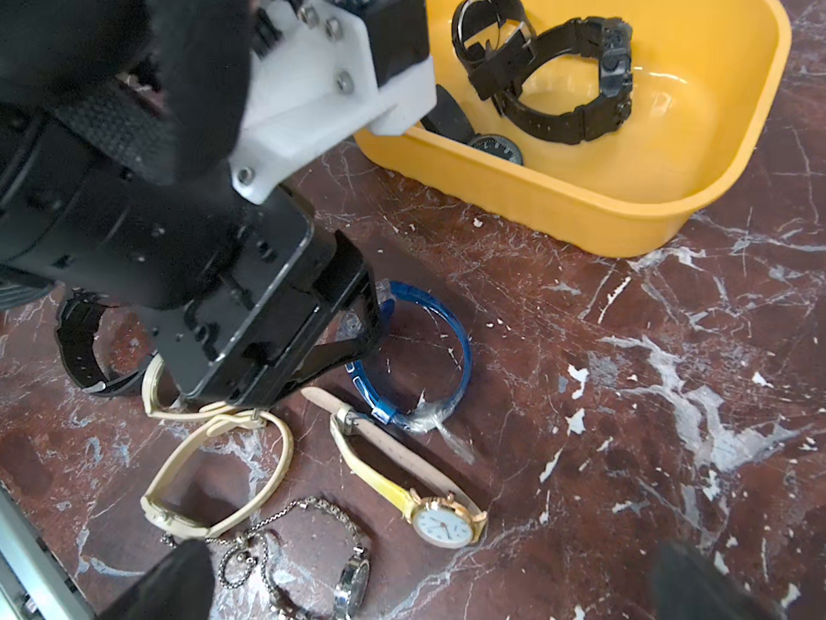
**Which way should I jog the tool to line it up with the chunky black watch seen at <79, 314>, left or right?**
left

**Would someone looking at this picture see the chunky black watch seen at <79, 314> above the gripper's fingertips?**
yes

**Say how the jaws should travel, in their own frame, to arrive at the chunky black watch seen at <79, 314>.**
left 0.217 m, down 0.046 m and forward 0.184 m

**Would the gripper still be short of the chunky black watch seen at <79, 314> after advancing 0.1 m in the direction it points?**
yes

